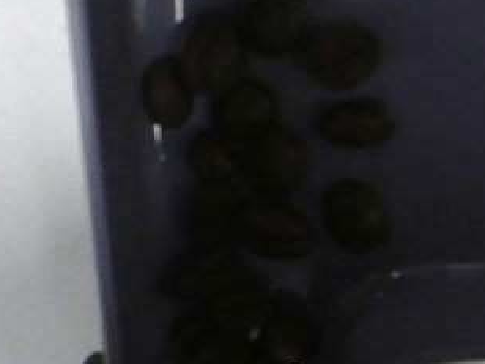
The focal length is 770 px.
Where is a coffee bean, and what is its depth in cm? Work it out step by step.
Position in the image: (355, 218)
Edges: (341, 181), (367, 249)
Size in the image = √((367 - 341)² + (249 - 181)²) = 73 px
Physical size ≈ 1.1 cm
Distance from the camera = focal length · physical size / size in the image = 770 · 1.1 / 73 = 11.6 cm
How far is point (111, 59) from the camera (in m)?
0.107
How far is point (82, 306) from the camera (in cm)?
12.9
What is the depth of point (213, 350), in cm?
11.4
